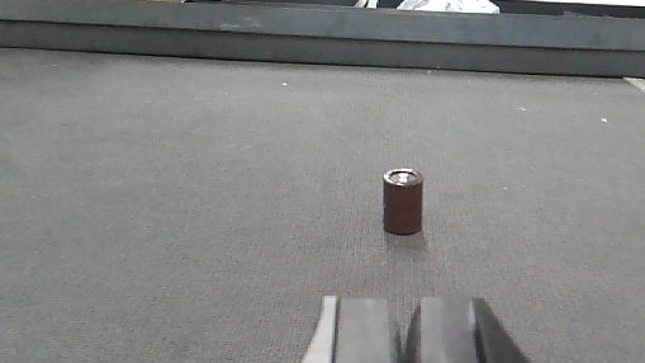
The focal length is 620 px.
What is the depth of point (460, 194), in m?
0.522
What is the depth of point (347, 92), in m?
0.788
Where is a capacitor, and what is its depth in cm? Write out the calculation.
Position in the image: (402, 201)
Endpoints: (402, 168), (402, 235)
Apparent size = 235 - 168 = 67 px
Physical size ~ 5.1 cm
Depth = focal length * physical size / apparent size = 620 * 5.1 / 67 = 47.2 cm
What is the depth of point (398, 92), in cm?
80.0
